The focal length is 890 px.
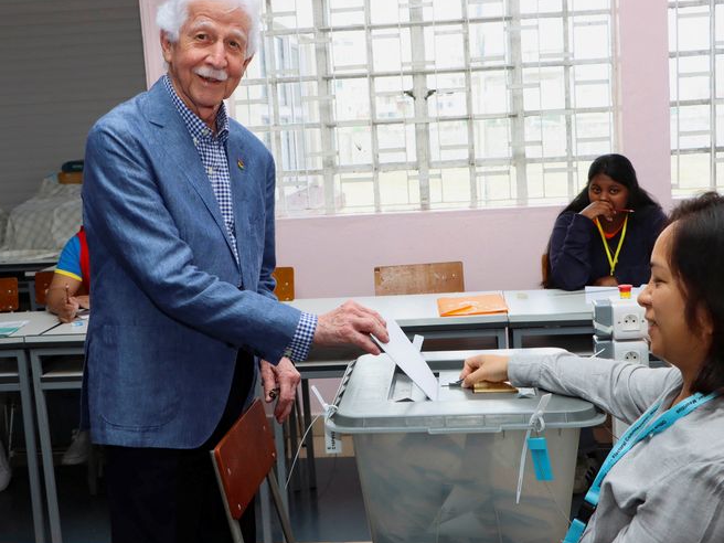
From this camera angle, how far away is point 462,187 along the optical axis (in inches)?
184

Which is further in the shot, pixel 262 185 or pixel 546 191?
pixel 546 191

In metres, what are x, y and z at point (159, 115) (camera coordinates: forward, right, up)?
(1.61, -0.37, 0.28)

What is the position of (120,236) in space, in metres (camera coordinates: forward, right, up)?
(1.53, -0.41, 0.06)

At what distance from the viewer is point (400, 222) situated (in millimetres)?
4493

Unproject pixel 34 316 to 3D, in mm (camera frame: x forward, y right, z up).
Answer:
(3675, -1340, -183)

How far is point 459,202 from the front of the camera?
4.68 meters

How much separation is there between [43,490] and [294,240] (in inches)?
64.8

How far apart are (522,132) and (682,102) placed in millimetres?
803

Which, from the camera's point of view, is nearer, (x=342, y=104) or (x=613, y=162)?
(x=613, y=162)

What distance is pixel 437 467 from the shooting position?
1.55 meters

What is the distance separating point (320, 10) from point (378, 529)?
11.4 feet

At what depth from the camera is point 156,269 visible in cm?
150

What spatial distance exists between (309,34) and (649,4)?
1.67 m

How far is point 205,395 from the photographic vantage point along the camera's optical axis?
5.47 feet

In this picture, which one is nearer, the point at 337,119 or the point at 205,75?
the point at 205,75

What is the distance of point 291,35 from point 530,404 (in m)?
3.43

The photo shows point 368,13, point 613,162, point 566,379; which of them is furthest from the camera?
point 368,13

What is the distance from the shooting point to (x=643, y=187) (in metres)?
4.39

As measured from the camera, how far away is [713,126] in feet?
14.6

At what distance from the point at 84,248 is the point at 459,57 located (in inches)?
83.3

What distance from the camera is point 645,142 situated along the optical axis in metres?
4.34

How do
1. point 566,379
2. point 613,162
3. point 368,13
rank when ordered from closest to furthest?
point 566,379 < point 613,162 < point 368,13
